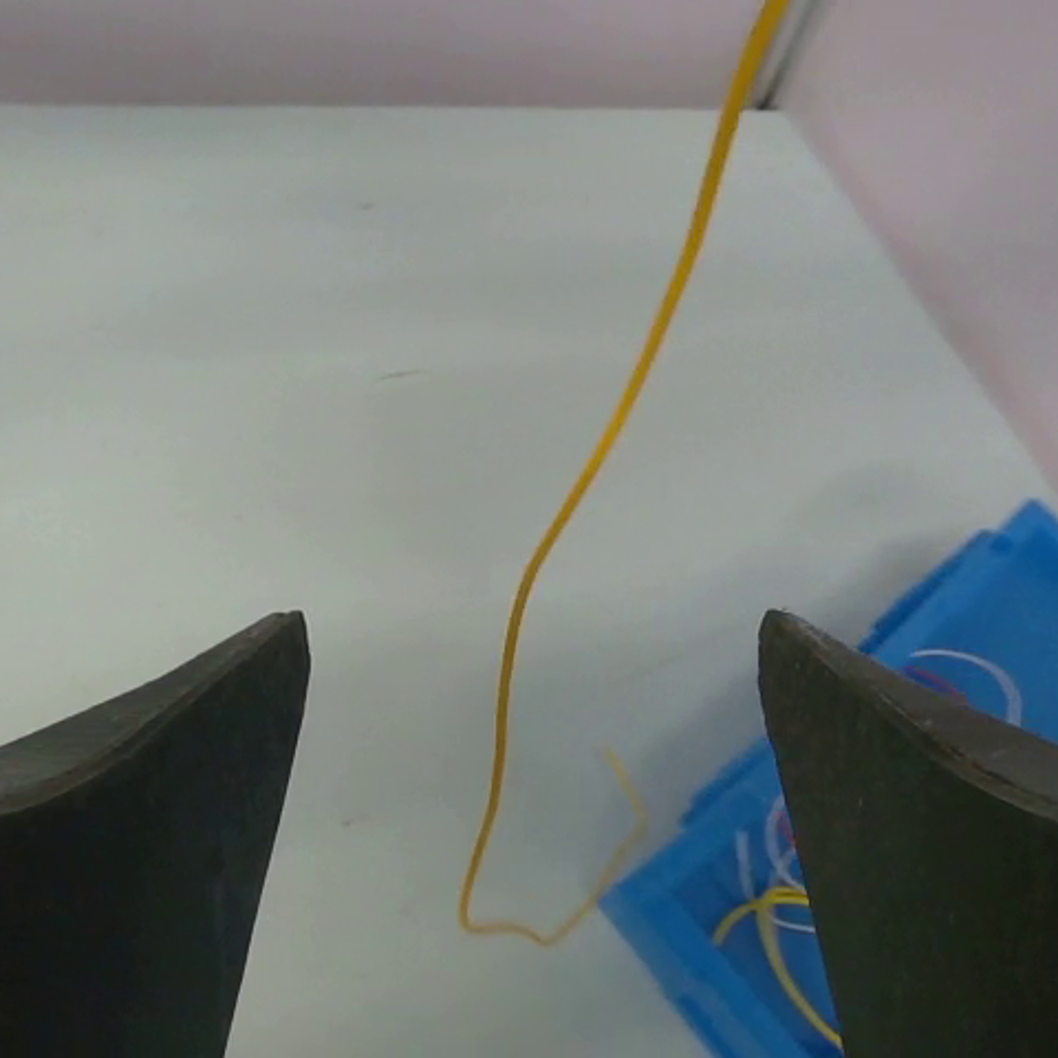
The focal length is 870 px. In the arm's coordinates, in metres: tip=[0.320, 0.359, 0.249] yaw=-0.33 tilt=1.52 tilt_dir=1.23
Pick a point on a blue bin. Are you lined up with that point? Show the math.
Blue bin: pixel (1028, 629)
Going straight down, the gripper lands at: (397, 918)
Error right in the image ~ 0.266 m
Error up in the image ~ 0.120 m
Image right, in the arm's axes = (cos(yaw), sin(yaw)) = (cos(-0.33), sin(-0.33)) = (0.946, -0.324)
Image up, in the arm's axes = (-sin(yaw), cos(yaw)) = (0.324, 0.946)
Move = error right * image right + error up * image up = 0.266 * (0.946, -0.324) + 0.120 * (0.324, 0.946) = (0.291, 0.027) m
Target = tip + move = (0.320, 0.359) + (0.291, 0.027) = (0.611, 0.386) m
Distance to move = sqrt(0.291**2 + 0.027**2) = 0.292 m
Lined up (within 0.02 m)? 0.292 >= 0.02, so no
